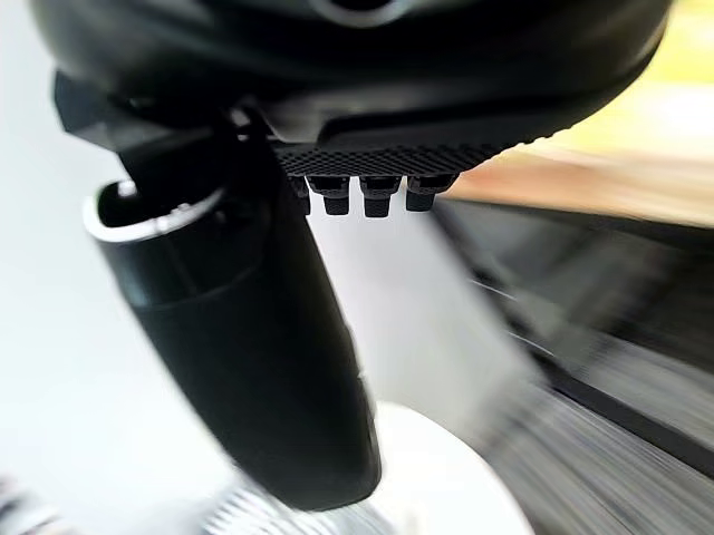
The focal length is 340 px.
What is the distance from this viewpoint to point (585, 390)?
0.801m

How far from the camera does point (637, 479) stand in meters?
0.633

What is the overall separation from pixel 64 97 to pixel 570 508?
0.901 meters

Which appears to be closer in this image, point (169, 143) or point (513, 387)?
point (169, 143)

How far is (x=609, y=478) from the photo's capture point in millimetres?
660

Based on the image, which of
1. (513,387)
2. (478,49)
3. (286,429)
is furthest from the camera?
(513,387)

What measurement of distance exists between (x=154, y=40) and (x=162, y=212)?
0.96 inches

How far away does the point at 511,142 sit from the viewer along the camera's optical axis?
7.1 centimetres

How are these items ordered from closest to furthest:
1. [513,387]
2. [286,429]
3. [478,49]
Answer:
[478,49]
[286,429]
[513,387]

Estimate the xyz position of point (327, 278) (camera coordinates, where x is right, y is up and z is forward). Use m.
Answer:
(-0.006, 0.000, 0.071)

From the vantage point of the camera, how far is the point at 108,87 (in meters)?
0.052

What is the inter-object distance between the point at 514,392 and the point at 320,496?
3.004 feet

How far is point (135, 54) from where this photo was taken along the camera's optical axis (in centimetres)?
4.8

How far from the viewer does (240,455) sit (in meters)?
0.072

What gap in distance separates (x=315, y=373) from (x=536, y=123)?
65 mm

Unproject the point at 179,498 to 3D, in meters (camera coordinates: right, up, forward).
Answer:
(-0.398, -0.500, 0.755)

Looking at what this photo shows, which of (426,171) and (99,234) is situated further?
(426,171)

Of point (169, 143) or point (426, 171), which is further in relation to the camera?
point (426, 171)

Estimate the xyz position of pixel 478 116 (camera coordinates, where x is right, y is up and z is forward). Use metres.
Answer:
(0.022, 0.029, 0.061)

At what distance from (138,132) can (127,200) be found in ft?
0.035

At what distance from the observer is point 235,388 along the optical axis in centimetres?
6.4

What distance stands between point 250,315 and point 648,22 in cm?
7.8

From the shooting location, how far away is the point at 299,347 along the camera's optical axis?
0.211ft
